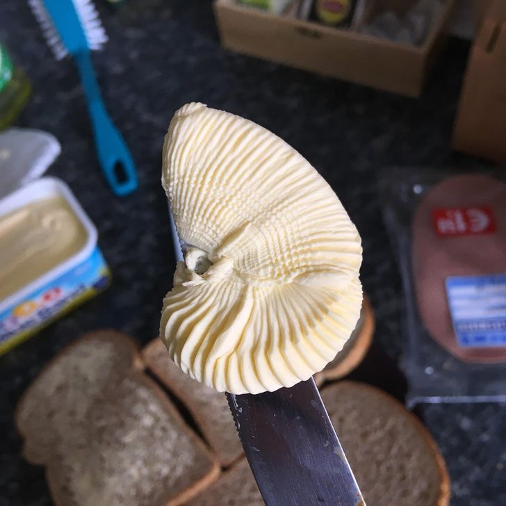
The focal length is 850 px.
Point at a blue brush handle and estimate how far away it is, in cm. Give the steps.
Pixel: (105, 133)
Edge pixels: (78, 52), (126, 194)
Size in pixels = √((126 − 78)² + (194 − 52)²) = 150 px
True size ≈ 9.5 cm
Depth = focal length × true size ÷ size in pixels = 850 × 9.5 ÷ 150 = 53.8 cm
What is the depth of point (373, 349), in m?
0.484
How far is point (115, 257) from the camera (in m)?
0.523
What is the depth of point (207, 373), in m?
0.309
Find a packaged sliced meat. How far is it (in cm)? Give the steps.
Pixel: (460, 252)
Edge pixels: (460, 358), (461, 176)
Size in pixels = √((461 − 460)² + (358 − 176)²) = 182 px
True size ≈ 10.5 cm
Depth = focal length × true size ÷ size in pixels = 850 × 10.5 ÷ 182 = 49.0 cm
